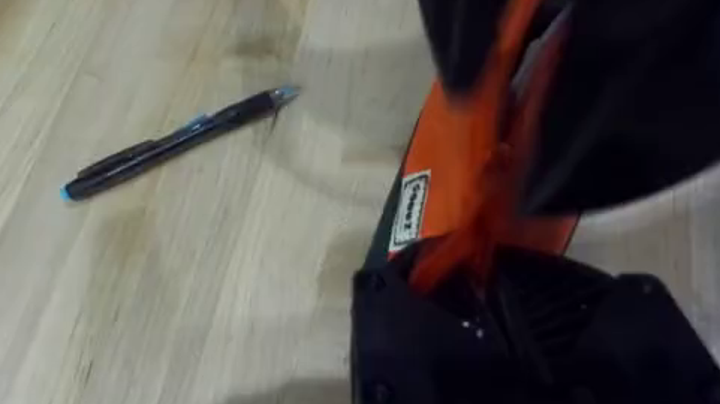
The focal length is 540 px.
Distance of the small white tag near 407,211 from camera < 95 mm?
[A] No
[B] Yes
[A]
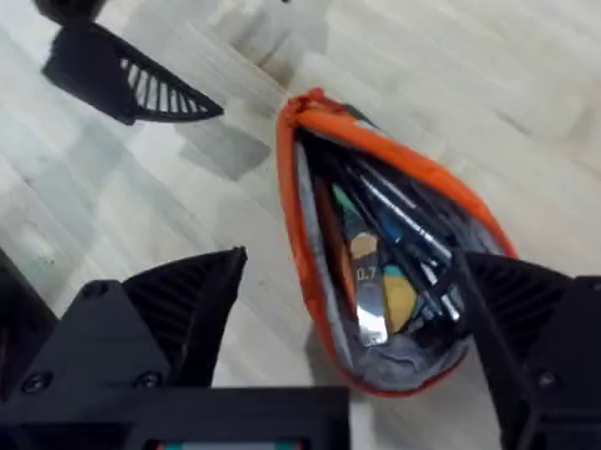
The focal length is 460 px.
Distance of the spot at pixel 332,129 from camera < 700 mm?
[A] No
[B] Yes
[B]
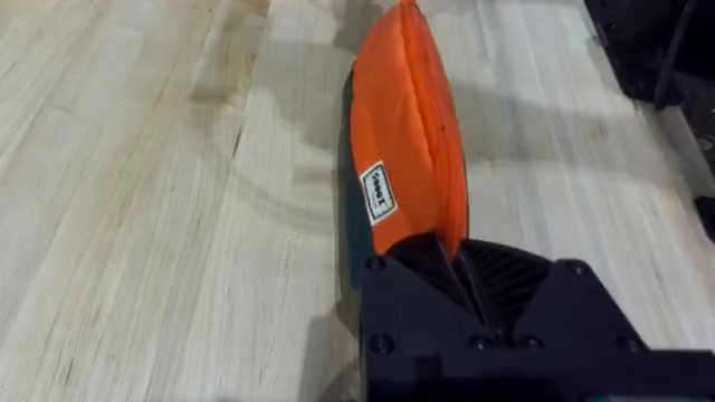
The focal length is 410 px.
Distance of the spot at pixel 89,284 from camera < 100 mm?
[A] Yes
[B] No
[B]
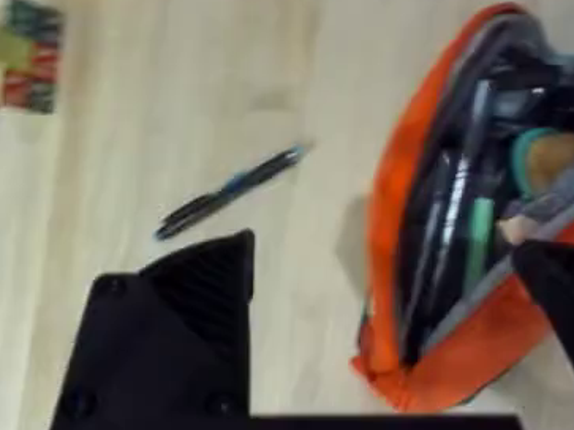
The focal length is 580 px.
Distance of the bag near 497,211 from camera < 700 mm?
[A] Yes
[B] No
[A]
